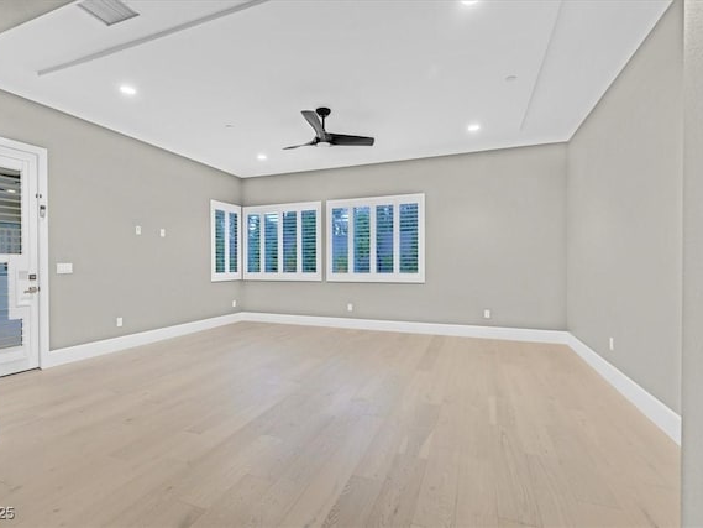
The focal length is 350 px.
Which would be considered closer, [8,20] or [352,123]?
[8,20]

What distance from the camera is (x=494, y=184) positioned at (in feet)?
18.3

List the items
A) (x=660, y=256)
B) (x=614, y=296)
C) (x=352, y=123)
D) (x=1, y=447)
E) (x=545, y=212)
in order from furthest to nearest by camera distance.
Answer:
(x=545, y=212) > (x=352, y=123) > (x=614, y=296) > (x=660, y=256) > (x=1, y=447)

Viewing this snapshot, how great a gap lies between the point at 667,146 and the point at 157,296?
5990 mm

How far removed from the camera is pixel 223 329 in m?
6.15

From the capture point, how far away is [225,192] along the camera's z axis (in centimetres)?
678

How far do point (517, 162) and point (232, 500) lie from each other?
5.59m

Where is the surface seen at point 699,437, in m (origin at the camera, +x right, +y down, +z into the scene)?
(0.82, 0.41, 0.85)

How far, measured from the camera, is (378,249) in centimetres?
623

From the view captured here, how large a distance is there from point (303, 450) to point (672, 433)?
2.47 m

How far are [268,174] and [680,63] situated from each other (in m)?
6.05

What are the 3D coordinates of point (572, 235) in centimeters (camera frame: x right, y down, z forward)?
(305, -39, 492)

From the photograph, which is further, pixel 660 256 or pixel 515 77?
pixel 515 77

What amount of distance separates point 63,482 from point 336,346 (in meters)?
3.39

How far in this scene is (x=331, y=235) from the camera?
653 cm

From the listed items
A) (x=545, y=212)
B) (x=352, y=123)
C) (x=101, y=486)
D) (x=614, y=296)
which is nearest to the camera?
(x=101, y=486)

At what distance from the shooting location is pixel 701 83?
845mm

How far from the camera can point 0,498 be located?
5.56 feet

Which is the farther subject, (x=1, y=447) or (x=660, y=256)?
(x=660, y=256)

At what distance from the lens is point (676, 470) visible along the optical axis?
2034 millimetres

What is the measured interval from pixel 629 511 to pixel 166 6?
4.05m

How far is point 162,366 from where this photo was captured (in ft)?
12.9

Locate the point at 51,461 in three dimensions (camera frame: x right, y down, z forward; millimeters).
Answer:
(-1803, 1186, 2027)
